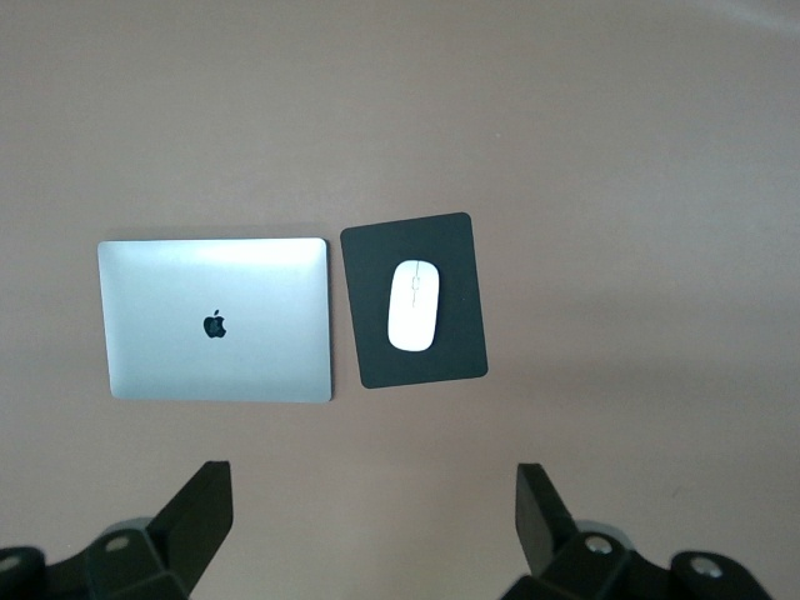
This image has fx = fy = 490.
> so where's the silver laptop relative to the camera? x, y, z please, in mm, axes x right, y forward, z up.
(-247, 625, -18)
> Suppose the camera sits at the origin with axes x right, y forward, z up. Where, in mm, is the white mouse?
(14, 589, 25)
